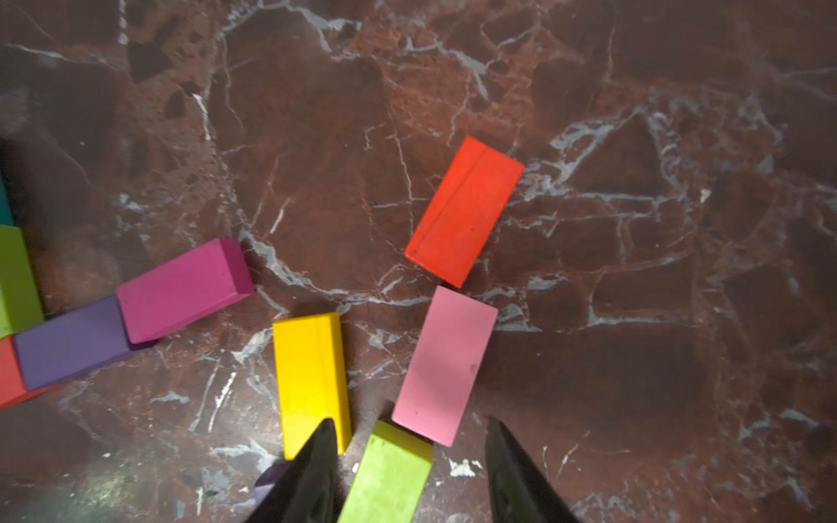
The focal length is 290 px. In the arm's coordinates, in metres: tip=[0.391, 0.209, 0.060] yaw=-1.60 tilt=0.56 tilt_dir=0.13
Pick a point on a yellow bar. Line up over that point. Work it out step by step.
Yellow bar: pixel (312, 380)
Spot straight below the gripper: (418, 393)
Gap right in the picture ≈ -0.049 m
Gap up in the picture ≈ 0.003 m
Picture right, in the arm's axes = (cos(yaw), sin(yaw)) = (cos(-1.60), sin(-1.60)) = (-0.029, -1.000)
Picture up, in the arm's axes = (-sin(yaw), cos(yaw)) = (1.000, -0.029)
Move = gap right × picture right + gap up × picture up = -0.049 × (-0.029, -1.000) + 0.003 × (1.000, -0.029) = (0.004, 0.049) m
New position = tip + move = (0.391, 0.209) + (0.004, 0.049) = (0.395, 0.258) m
Length of the move = √(0.004² + 0.049²) = 0.049 m
Lined up before the move (within 0.02 m)? 0.049 ≥ 0.02, so no
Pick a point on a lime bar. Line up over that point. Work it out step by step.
Lime bar: pixel (389, 471)
Spot straight below the gripper: (418, 393)
Gap right in the picture ≈ -0.013 m
Gap up in the picture ≈ -0.032 m
Picture right, in the arm's axes = (cos(yaw), sin(yaw)) = (cos(-1.60), sin(-1.60)) = (-0.029, -1.000)
Picture up, in the arm's axes = (-sin(yaw), cos(yaw)) = (1.000, -0.029)
Move = gap right × picture right + gap up × picture up = -0.013 × (-0.029, -1.000) + (-0.032) × (1.000, -0.029) = (-0.032, 0.014) m
New position = tip + move = (0.391, 0.209) + (-0.032, 0.014) = (0.359, 0.223) m
Length of the move = √((-0.032)² + 0.014²) = 0.035 m
Lined up before the move (within 0.02 m)? 0.035 ≥ 0.02, so no
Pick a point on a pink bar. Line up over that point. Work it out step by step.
Pink bar: pixel (446, 361)
Spot straight below the gripper: (418, 393)
Gap right in the picture ≈ 0.013 m
Gap up in the picture ≈ 0.012 m
Picture right, in the arm's axes = (cos(yaw), sin(yaw)) = (cos(-1.60), sin(-1.60)) = (-0.029, -1.000)
Picture up, in the arm's axes = (-sin(yaw), cos(yaw)) = (1.000, -0.029)
Move = gap right × picture right + gap up × picture up = 0.013 × (-0.029, -1.000) + 0.012 × (1.000, -0.029) = (0.012, -0.013) m
New position = tip + move = (0.391, 0.209) + (0.012, -0.013) = (0.403, 0.196) m
Length of the move = √(0.012² + (-0.013)²) = 0.018 m
Lined up before the move (within 0.02 m)? 0.018 < 0.02, so yes
